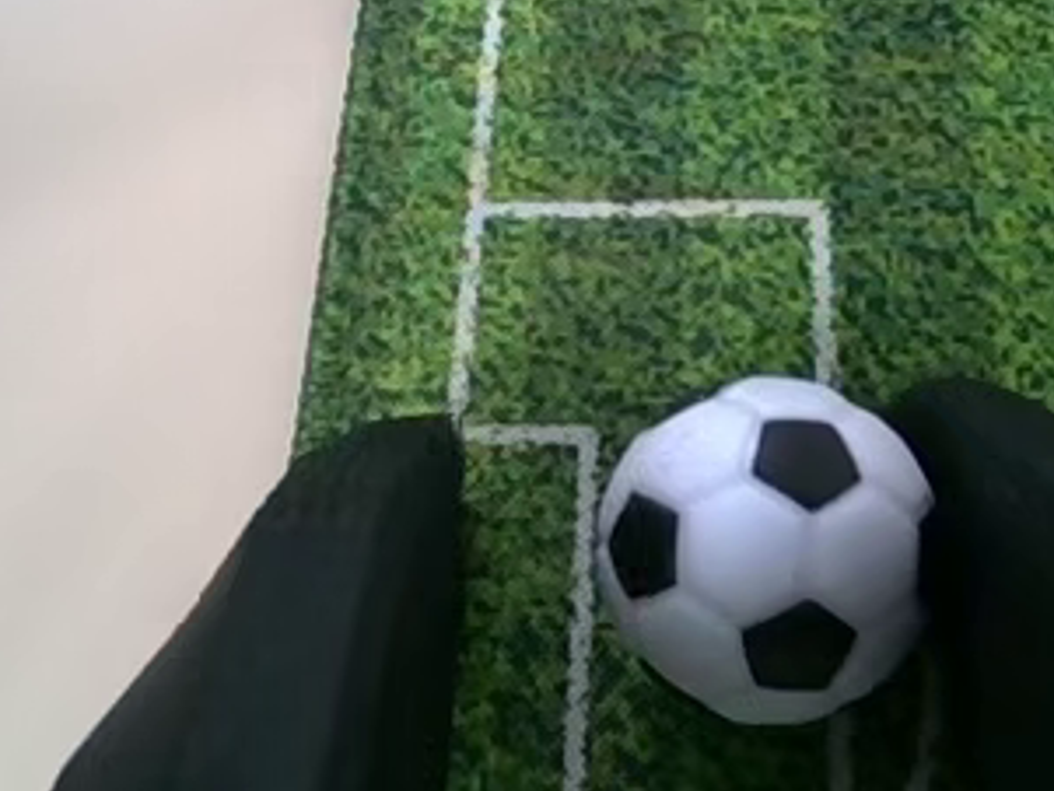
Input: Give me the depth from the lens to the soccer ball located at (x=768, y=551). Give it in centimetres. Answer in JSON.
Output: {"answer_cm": 8.2}
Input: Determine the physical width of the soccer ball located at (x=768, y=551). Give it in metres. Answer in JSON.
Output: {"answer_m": 0.020}
